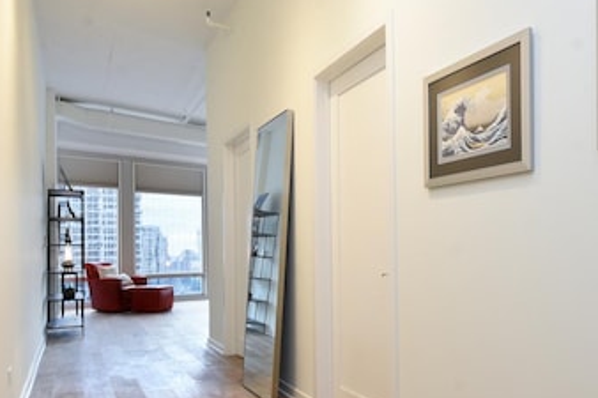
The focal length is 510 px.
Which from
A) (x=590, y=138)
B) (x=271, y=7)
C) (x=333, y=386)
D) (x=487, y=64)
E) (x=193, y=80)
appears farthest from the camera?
(x=193, y=80)

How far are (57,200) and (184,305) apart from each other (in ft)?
9.90

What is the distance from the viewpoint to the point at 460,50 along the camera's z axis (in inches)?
81.1

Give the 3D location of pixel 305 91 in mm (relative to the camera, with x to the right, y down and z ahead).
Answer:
(74, -713, 3559)

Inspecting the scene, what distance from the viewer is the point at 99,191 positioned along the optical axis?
11.0 m

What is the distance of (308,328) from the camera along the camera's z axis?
3.33m

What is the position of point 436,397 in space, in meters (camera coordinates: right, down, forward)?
(0.59, 0.86, 2.07)

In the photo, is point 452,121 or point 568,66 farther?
point 452,121

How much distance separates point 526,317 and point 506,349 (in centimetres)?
16

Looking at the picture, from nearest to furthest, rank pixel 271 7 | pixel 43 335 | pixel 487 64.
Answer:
pixel 487 64
pixel 271 7
pixel 43 335

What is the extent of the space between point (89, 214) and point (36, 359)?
6.32 m

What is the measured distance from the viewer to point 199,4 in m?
5.20

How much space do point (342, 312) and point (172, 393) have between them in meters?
1.50

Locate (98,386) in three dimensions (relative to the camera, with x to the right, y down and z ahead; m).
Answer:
(-1.48, 1.44, 4.14)

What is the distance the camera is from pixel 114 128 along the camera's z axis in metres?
8.93

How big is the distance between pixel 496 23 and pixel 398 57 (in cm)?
67

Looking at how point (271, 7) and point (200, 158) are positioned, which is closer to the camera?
point (271, 7)

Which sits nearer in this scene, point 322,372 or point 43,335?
point 322,372

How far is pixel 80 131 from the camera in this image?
32.6ft

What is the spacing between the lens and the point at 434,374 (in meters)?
2.09

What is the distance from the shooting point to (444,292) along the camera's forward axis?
80.7 inches

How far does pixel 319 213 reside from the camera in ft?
10.7

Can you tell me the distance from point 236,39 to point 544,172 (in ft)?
13.2
